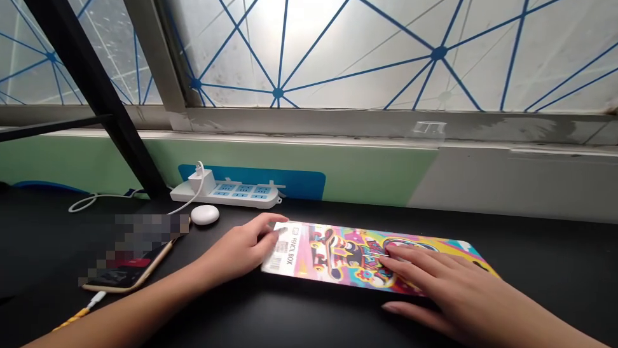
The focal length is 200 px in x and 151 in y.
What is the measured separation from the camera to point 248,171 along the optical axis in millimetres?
444

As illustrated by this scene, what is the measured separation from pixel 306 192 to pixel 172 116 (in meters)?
0.378

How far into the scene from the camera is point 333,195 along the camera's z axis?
472 mm

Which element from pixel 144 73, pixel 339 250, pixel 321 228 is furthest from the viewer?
pixel 144 73

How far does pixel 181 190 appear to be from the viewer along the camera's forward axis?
0.405m

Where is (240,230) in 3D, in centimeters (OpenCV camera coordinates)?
(-8.8, 9.6, 24.1)

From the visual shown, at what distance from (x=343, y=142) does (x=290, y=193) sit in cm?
19.0

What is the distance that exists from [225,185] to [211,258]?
272 mm

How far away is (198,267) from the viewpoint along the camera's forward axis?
197 mm

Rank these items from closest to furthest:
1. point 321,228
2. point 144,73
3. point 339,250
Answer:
point 339,250 → point 321,228 → point 144,73

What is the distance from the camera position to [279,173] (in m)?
0.446

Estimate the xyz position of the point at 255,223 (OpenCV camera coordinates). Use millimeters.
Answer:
(-72, 89, 257)

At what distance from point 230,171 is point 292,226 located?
0.776 feet

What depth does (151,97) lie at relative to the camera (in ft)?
1.489

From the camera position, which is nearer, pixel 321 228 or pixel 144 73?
pixel 321 228

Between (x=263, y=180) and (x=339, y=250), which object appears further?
(x=263, y=180)

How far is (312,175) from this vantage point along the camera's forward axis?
449 millimetres

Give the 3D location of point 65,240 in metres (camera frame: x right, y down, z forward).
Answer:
(-1.258, 0.455, 0.827)

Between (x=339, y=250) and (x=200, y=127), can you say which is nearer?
(x=339, y=250)

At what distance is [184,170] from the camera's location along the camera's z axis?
443 mm

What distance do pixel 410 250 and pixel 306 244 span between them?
129 millimetres

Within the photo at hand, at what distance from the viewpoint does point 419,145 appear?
0.408 metres

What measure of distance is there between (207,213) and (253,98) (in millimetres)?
323
